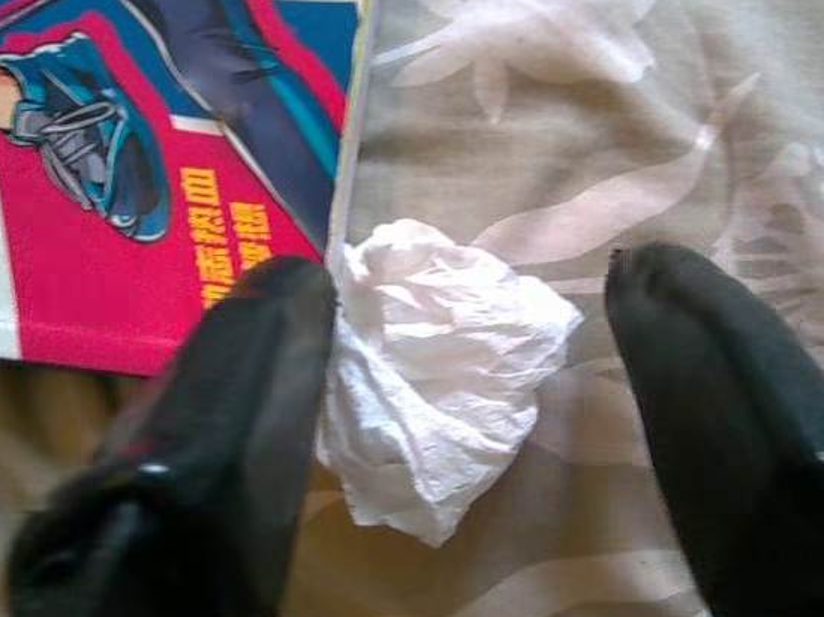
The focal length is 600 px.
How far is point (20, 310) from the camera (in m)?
0.114
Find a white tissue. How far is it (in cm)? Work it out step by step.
Position in the image: (450, 339)
Endpoints: (355, 522), (479, 251)
Size in pixels = √((479 - 355)² + (522 - 251)²) = 298 px
True size ≈ 5.2 cm
Distance from the camera = focal length · true size / size in pixels = 600 · 5.2 / 298 = 10.5 cm
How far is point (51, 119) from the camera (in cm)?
11.5
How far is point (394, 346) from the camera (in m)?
0.097
